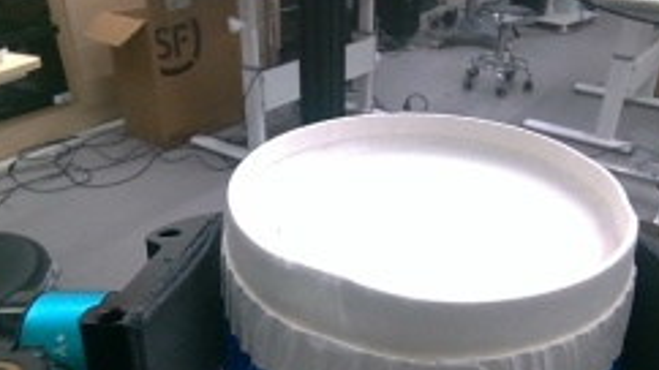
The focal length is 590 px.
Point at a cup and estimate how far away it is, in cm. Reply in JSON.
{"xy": [428, 232], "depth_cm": 8.4}
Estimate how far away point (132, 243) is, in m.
1.873
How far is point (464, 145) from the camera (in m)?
0.112
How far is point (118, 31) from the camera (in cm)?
226.0
